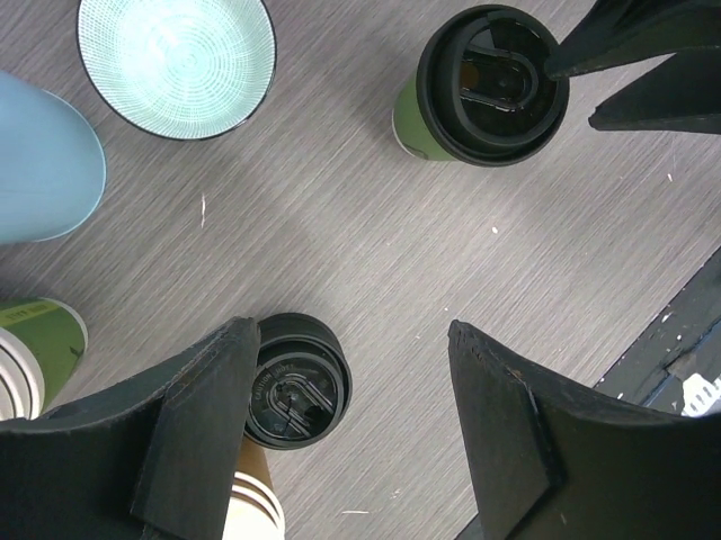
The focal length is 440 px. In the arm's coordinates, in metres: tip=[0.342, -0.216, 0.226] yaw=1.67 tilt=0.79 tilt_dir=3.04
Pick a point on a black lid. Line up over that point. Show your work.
Black lid: at (491, 107)
Spot straight below the gripper: (303, 267)
Offset right in the picture ≈ 0.094 m
Offset up in the picture ≈ 0.098 m
Picture right, in the arm's axes = (cos(yaw), sin(yaw)) = (cos(1.67), sin(1.67)) = (-0.099, 0.995)
Picture up, in the arm's axes = (-sin(yaw), cos(yaw)) = (-0.995, -0.099)
Move = offset right * picture right + offset up * picture up = 0.094 * (-0.099, 0.995) + 0.098 * (-0.995, -0.099) = (-0.107, 0.084) m
Target = tip + move = (0.342, -0.216) + (-0.107, 0.084) = (0.235, -0.132) m
Distance to move = sqrt((-0.107)^2 + 0.084^2) = 0.136 m
Lined up before the move (within 0.02 m)? 0.136 >= 0.02, so no
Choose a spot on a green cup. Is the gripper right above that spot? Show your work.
Green cup: at (43, 334)
Spot straight below the gripper: (303, 267)
Offset right in the picture ≈ -0.159 m
Offset up in the picture ≈ -0.030 m
Picture right, in the arm's axes = (cos(yaw), sin(yaw)) = (cos(1.67), sin(1.67)) = (-0.099, 0.995)
Picture up, in the arm's axes = (-sin(yaw), cos(yaw)) = (-0.995, -0.099)
Move = offset right * picture right + offset up * picture up = -0.159 * (-0.099, 0.995) + (-0.030) * (-0.995, -0.099) = (0.046, -0.155) m
Target = tip + move = (0.342, -0.216) + (0.046, -0.155) = (0.388, -0.371) m
Distance to move = sqrt(0.046^2 + (-0.155)^2) = 0.162 m
Lined up (within 0.02 m)? 0.162 >= 0.02, so no
